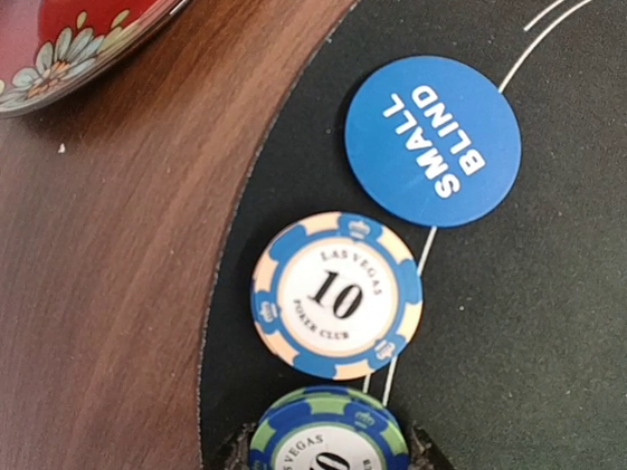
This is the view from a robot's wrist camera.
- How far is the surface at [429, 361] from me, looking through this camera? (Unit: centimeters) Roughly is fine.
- approximately 9 centimeters
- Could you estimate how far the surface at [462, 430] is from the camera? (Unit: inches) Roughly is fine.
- approximately 4 inches
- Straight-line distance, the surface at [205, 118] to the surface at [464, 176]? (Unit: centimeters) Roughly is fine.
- approximately 8 centimeters
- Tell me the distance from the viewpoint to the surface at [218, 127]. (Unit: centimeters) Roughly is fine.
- approximately 11 centimeters
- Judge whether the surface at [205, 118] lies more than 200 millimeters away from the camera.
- no
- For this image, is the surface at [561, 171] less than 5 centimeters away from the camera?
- no
